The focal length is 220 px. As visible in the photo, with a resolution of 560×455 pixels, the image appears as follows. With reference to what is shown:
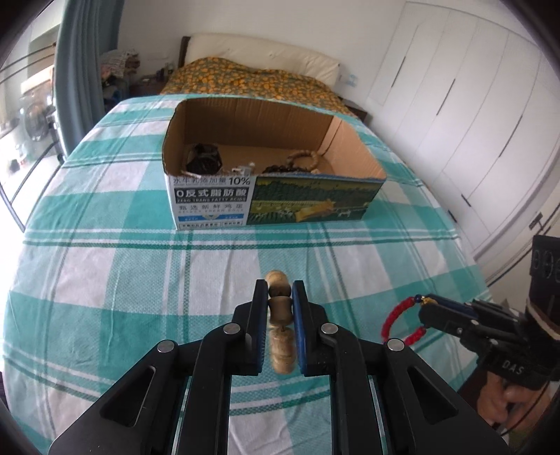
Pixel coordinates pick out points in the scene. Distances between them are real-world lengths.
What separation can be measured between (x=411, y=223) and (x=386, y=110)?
253.6 centimetres

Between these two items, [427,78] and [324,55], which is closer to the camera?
[427,78]

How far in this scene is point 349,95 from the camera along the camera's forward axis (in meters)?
2.333

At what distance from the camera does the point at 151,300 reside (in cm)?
17.8

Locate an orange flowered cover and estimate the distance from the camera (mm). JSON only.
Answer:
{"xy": [251, 82], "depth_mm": 1606}

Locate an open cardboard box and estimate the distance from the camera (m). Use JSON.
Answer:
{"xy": [280, 199], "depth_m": 0.243}

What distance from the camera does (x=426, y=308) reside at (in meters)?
0.129

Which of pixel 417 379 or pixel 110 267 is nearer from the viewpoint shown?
pixel 417 379

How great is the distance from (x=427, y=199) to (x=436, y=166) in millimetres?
1718

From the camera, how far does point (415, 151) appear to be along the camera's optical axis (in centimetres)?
182.4

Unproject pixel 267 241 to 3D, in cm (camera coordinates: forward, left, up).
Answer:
(26.0, 1.2, -1.1)

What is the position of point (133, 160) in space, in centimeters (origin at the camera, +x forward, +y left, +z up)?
(29.6, 24.8, 12.3)

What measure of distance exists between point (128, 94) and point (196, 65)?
2.543 feet

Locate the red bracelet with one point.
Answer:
[393,318]

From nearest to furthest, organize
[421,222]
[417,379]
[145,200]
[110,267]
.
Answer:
[417,379] → [110,267] → [145,200] → [421,222]

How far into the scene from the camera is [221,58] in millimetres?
1499

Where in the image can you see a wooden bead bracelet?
[280, 312]

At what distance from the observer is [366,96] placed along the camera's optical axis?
235.8 cm

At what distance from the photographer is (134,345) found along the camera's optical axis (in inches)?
5.71

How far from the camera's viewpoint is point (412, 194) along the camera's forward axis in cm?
45.0

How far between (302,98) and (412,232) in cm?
184.3
